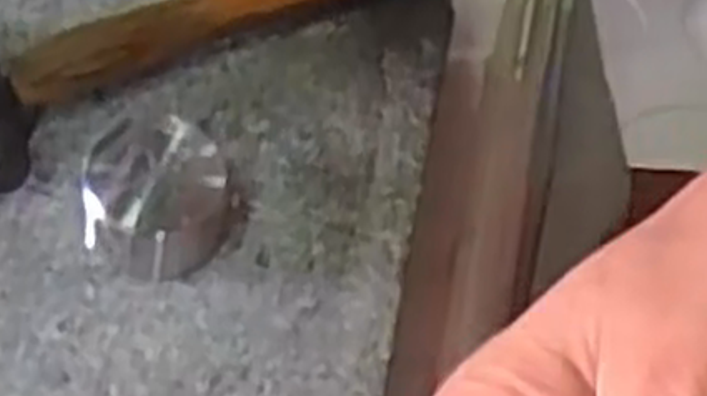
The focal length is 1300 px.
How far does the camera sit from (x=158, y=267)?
0.309 m

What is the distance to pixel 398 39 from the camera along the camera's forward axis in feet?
1.205

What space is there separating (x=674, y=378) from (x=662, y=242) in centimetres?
3.0

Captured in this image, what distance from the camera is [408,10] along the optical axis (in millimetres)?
372

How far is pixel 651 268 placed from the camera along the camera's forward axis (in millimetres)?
231

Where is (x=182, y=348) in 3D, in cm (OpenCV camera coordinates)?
(-4.0, 3.5, 29.9)

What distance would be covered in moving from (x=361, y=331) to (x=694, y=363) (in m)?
0.111

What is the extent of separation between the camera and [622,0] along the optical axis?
1206 millimetres

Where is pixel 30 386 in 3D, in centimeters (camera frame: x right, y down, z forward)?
(-7.2, 4.3, 28.7)

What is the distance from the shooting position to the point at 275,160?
33.4 cm

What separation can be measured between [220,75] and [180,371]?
90 millimetres

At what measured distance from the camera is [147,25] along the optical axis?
13.15 inches

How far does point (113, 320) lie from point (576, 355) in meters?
0.117

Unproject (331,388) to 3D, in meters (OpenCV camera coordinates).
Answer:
(-0.005, 0.044, 0.300)

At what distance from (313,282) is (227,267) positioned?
21mm

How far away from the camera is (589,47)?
52.2 centimetres

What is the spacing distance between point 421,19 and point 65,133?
0.358 ft

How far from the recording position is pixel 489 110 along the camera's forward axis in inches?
16.93
